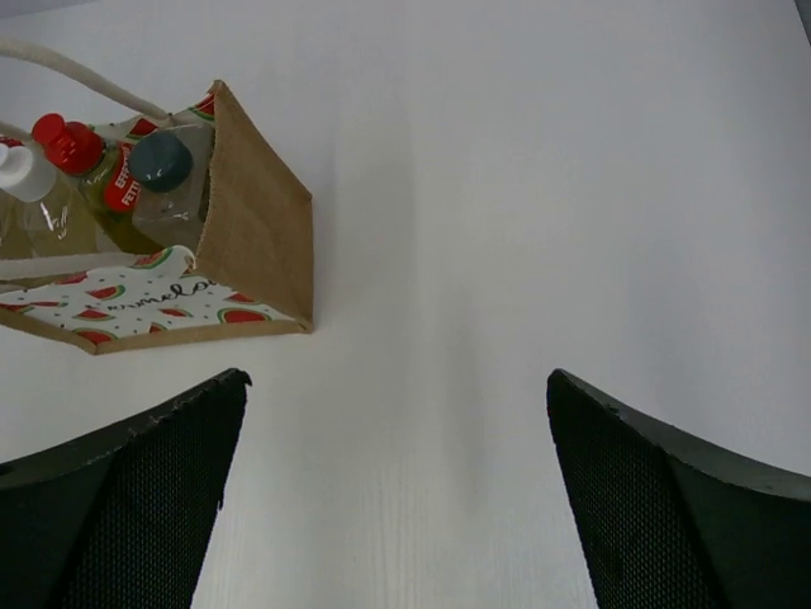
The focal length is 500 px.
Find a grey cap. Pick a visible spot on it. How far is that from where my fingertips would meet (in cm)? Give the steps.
Where the fingertips would meet: at (392, 376), depth ≈ 14.9 cm
Grey cap: at (161, 161), depth ≈ 28.7 cm
Forward = object depth - fingertip depth = 28.7 - 14.9 = 13.8 cm
Right of the fingertips ≈ -13.9 cm
Down from the fingertips ≈ -10.6 cm
Total distance = sqrt(forward^2 + right^2 + down^2) = sqrt(13.8^2 + (-13.9)^2 + (-10.6)^2) = 22.3 cm
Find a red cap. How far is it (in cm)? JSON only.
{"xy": [66, 140], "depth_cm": 27.6}
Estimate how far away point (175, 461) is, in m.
0.104
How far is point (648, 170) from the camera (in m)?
0.422
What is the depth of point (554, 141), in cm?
44.6
